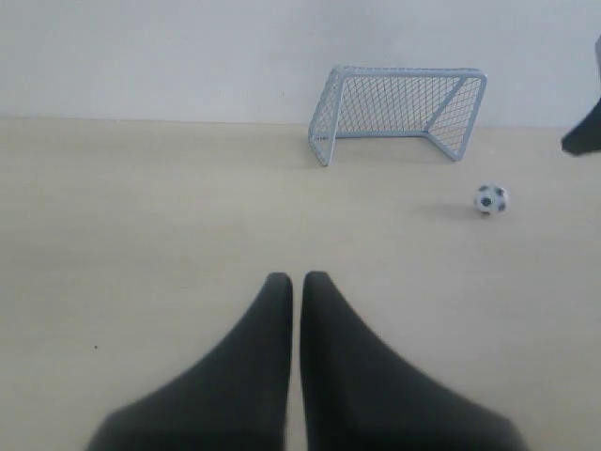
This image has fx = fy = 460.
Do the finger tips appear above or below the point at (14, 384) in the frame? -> above
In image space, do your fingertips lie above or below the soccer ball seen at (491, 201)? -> below
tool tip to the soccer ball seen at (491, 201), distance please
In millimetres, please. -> approx. 447 mm
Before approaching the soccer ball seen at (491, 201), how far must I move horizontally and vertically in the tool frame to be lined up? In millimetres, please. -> right by 211 mm, then down by 105 mm
